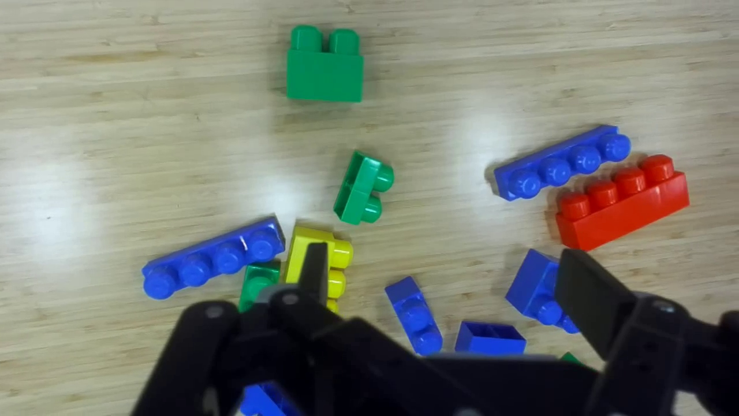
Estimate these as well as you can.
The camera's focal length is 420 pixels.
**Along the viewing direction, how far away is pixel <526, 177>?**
15.9 inches

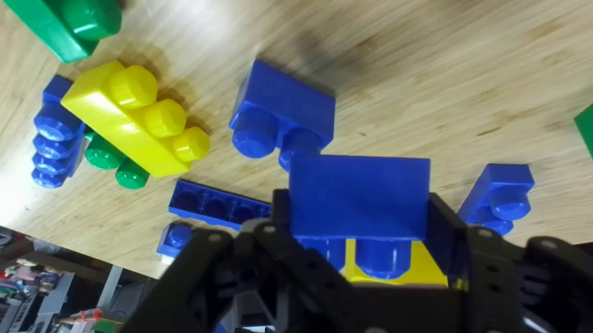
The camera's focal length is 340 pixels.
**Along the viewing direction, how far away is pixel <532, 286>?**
4.5 inches

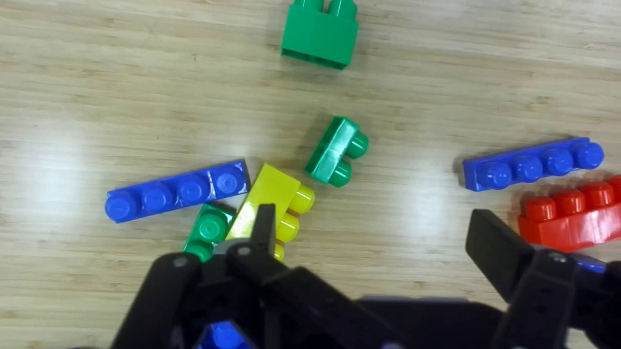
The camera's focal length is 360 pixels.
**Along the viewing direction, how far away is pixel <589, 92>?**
14.9 inches

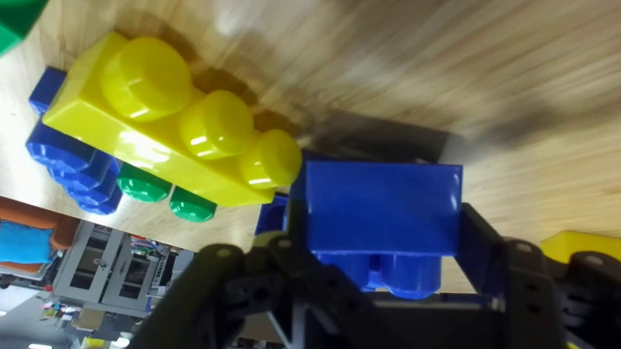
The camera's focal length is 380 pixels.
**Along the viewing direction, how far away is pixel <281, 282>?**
4.5 inches

